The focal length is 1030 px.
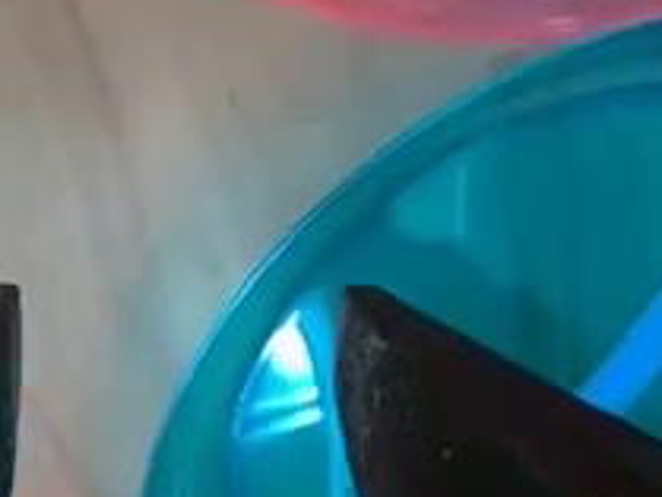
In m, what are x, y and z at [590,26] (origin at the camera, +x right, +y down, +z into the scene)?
(0.036, -0.032, 0.156)

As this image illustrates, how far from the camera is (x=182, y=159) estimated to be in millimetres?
141

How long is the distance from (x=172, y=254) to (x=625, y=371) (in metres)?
0.089

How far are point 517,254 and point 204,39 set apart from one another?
0.066 metres

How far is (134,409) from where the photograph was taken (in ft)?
0.525

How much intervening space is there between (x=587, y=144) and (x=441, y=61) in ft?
0.100

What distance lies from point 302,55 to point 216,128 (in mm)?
15

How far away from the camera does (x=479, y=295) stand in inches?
6.84

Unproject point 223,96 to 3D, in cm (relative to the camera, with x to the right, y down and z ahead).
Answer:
(-1.5, -2.0, 13.8)

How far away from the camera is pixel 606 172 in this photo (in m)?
0.170

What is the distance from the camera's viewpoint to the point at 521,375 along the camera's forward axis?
0.293 ft

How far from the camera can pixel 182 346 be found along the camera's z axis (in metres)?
0.157

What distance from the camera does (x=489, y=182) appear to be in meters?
0.163

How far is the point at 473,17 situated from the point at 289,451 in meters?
0.076

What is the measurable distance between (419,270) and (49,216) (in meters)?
0.059

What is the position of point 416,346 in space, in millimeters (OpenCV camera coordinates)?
(7, 8, 93)

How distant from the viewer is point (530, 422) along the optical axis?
3.15 inches

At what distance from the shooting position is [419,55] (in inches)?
5.78
